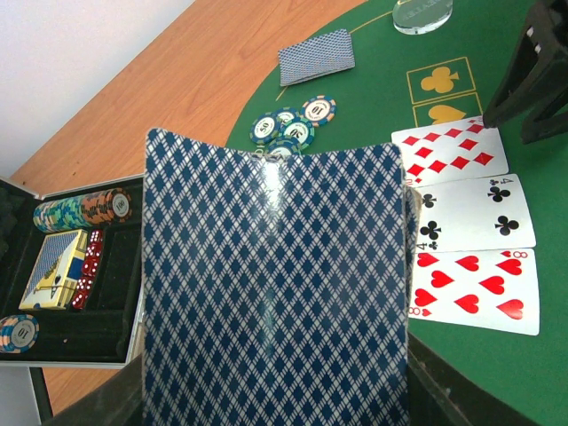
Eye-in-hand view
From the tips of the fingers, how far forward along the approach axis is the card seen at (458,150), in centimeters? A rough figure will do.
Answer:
The card seen at (458,150): 22 cm.
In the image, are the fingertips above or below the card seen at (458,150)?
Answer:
In the image, the fingertips are below the card seen at (458,150).
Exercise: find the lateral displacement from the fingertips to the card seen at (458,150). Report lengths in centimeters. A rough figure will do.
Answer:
That's 15 cm right.
